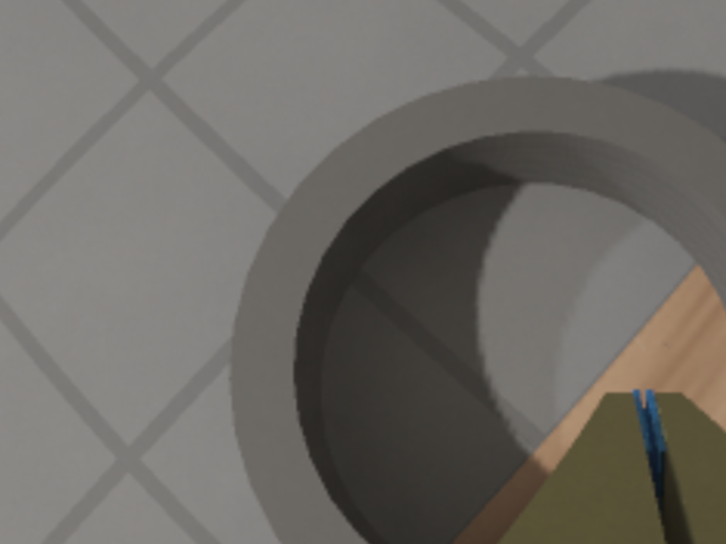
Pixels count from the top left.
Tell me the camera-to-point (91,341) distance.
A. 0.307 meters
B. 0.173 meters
B
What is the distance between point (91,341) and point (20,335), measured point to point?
0.016 meters.
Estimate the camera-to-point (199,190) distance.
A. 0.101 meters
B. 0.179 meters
B
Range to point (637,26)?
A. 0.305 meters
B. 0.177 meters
B
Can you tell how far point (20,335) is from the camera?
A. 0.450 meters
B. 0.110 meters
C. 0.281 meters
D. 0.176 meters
D
